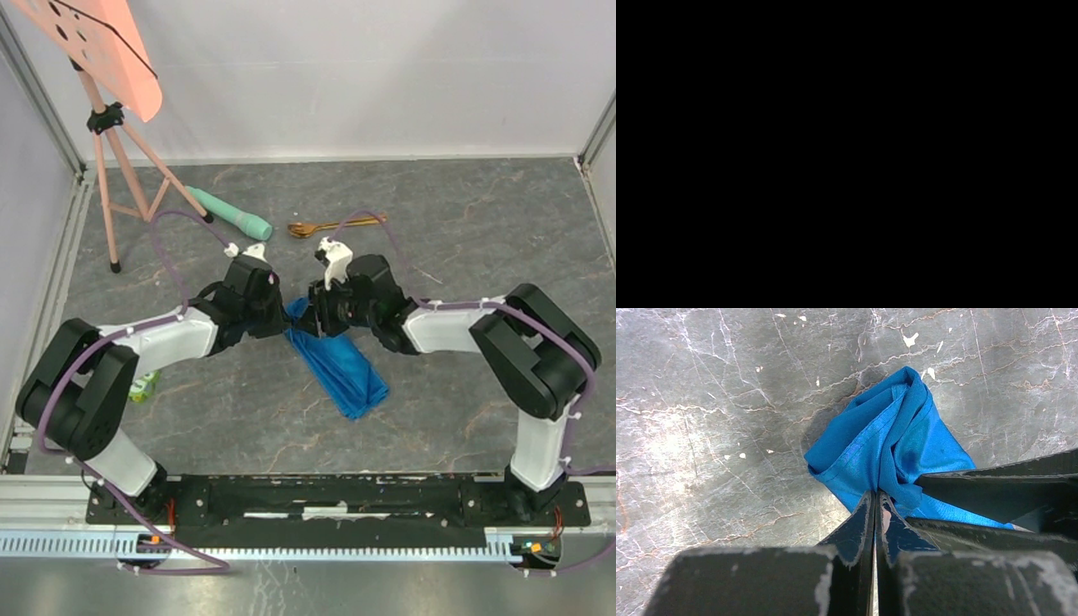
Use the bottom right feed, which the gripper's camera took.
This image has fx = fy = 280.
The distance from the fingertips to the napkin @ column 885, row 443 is 1.2 inches.
